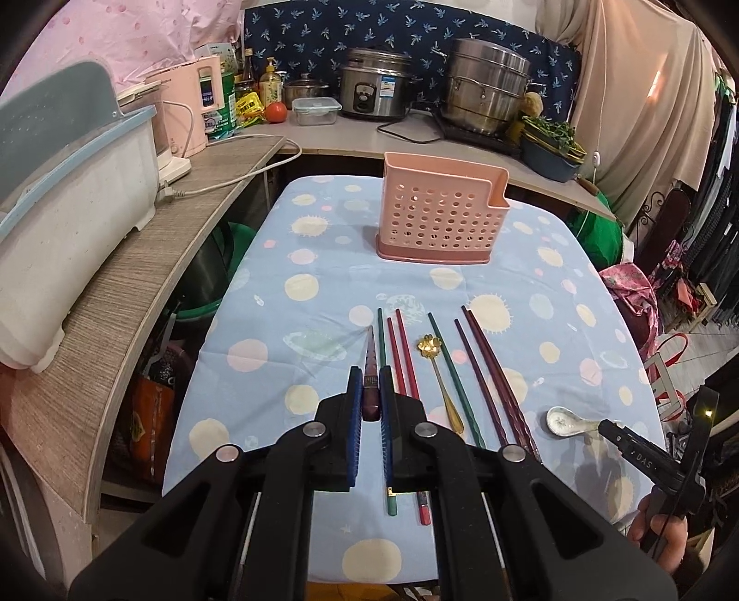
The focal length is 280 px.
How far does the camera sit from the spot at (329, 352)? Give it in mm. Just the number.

315

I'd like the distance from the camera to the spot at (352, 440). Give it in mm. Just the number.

75

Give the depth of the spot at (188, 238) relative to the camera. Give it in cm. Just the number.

32.3

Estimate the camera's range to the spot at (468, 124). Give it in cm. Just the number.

74.8

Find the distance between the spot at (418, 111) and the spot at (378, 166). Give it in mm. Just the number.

644

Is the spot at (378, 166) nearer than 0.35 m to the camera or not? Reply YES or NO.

NO

